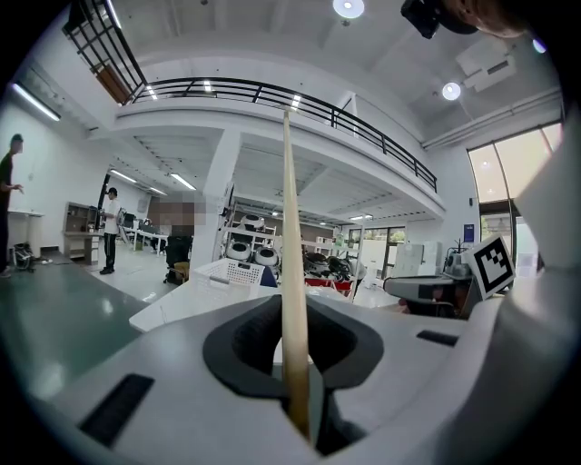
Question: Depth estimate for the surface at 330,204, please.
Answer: 4.80 m

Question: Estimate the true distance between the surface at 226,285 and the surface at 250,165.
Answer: 2.96 m

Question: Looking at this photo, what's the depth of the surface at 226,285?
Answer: 0.47 m

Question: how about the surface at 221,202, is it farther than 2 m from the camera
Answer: no

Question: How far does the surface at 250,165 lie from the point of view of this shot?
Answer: 2.83 m

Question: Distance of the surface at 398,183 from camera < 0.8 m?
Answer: no

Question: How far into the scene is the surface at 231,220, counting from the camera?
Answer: 1.94 m

